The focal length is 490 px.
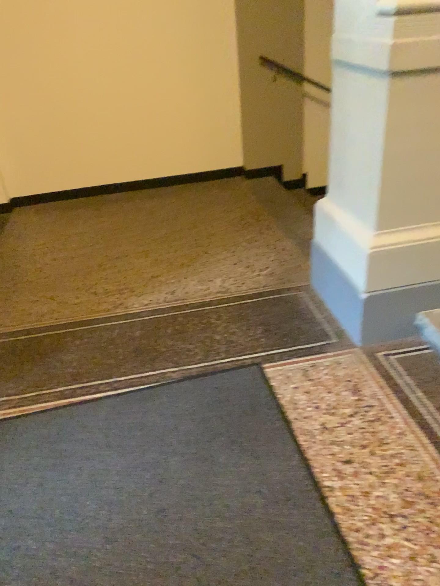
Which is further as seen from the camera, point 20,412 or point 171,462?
point 20,412

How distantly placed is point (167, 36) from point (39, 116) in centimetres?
126

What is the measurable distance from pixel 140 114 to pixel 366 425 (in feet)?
11.1

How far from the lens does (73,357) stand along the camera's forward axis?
2414 mm

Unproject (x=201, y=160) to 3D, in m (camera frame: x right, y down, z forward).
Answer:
(-0.16, -1.19, 4.57)

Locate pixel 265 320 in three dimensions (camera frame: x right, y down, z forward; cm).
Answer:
(24, 18, 254)

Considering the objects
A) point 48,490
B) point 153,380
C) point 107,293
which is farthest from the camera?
point 107,293

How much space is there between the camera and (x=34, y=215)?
4.21 metres

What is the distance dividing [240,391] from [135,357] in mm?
578

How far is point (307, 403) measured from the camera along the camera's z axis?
1.99 m

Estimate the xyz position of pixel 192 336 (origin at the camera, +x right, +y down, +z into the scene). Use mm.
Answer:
(-135, 253, 2475)

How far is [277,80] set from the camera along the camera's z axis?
4211 mm

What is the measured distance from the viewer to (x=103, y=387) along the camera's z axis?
219cm

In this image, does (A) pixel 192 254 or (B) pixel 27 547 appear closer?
(B) pixel 27 547

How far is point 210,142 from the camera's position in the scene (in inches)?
177

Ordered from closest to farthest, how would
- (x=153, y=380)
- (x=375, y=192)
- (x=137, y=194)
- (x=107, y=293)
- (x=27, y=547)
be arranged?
(x=27, y=547)
(x=375, y=192)
(x=153, y=380)
(x=107, y=293)
(x=137, y=194)

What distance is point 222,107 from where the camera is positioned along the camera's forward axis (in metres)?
4.38

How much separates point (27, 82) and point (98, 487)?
3.47 m

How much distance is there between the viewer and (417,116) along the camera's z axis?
6.03ft

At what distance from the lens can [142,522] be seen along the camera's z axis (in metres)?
1.59

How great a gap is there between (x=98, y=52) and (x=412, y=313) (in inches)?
128

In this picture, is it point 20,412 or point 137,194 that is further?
point 137,194

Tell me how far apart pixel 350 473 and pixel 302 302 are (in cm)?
113
